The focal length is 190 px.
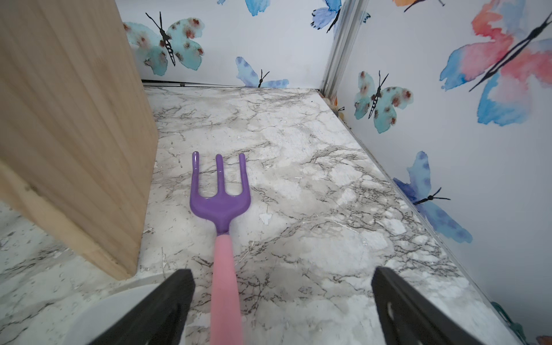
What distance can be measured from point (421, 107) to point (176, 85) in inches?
19.33

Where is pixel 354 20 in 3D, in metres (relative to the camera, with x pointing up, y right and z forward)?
(0.310, 0.169, 0.425)

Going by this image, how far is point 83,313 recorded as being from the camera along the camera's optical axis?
0.152 meters

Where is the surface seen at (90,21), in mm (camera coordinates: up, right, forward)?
(104, -139, 143)

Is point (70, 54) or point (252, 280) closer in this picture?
point (70, 54)

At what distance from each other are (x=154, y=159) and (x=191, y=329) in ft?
0.640

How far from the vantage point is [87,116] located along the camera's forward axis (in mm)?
130

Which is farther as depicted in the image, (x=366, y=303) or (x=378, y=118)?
(x=378, y=118)

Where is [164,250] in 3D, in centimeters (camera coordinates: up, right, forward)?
(-7.4, -11.3, 19.3)

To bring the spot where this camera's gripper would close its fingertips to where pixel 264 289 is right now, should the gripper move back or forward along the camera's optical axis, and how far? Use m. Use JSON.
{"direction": "forward", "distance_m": 0.090}

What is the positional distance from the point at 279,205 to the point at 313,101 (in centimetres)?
29.0

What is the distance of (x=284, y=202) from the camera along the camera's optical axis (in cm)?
25.5

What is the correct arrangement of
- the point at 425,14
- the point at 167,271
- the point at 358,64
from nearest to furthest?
the point at 167,271 < the point at 425,14 < the point at 358,64

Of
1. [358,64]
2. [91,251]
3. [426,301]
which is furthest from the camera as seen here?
[358,64]

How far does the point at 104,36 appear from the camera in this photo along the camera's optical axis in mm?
162

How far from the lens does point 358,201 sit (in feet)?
0.908

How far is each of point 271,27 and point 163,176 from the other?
14.45 inches

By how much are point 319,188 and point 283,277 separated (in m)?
0.127

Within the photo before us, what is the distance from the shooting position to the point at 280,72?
0.487 meters

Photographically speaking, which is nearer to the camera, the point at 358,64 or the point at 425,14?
the point at 425,14

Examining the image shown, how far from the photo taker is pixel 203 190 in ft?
0.811

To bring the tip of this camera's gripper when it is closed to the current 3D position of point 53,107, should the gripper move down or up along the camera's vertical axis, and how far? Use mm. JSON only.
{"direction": "up", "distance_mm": 83}

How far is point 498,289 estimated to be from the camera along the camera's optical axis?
0.256m

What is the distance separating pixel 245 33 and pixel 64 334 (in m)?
0.483

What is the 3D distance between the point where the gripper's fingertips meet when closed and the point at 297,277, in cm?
11.6

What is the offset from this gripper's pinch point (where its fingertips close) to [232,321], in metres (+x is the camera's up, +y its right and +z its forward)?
(-0.057, -0.040, 0.054)

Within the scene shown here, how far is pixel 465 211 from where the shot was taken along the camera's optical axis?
0.285m
